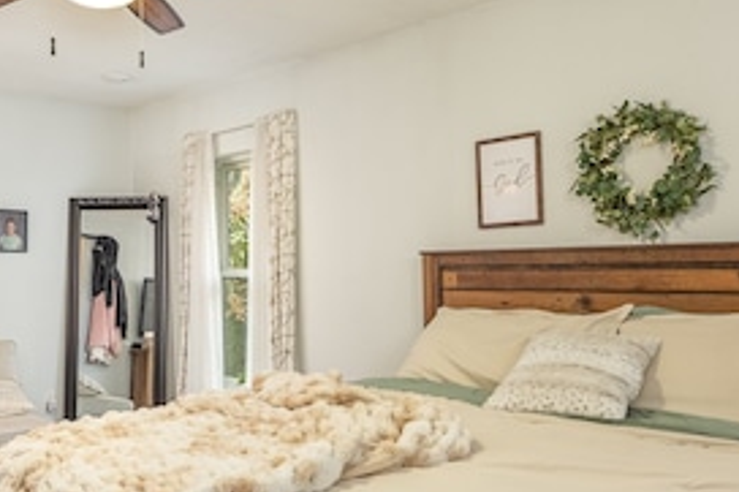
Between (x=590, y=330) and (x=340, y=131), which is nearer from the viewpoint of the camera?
(x=590, y=330)

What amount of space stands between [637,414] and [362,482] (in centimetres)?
117

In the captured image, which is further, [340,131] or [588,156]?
[340,131]

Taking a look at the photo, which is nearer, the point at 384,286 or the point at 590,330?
the point at 590,330

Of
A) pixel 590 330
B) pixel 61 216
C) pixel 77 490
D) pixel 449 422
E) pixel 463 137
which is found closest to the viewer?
pixel 77 490

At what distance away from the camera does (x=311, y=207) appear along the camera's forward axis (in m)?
4.58

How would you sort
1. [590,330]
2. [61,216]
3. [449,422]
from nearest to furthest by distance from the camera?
[449,422] < [590,330] < [61,216]

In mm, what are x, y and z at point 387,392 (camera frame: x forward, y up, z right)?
(2911, -523, 48)

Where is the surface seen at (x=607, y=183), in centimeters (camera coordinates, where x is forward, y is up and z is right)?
(335, 25, 92)

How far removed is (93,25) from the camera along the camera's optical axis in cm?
383

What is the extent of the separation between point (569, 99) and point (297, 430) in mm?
2078

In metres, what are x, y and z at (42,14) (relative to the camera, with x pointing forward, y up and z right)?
(3.62, 1.08, -1.53)

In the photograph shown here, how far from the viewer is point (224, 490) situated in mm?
1641

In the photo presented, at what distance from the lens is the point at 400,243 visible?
4.15 m

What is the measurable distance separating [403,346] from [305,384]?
162 cm

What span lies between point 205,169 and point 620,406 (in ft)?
10.8

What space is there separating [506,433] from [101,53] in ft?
10.2

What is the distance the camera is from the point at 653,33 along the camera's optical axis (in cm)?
329

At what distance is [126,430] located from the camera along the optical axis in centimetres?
224

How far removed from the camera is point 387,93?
4.22m

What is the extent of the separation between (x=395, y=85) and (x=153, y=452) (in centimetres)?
267

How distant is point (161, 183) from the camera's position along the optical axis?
5.58 m

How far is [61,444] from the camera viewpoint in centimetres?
211
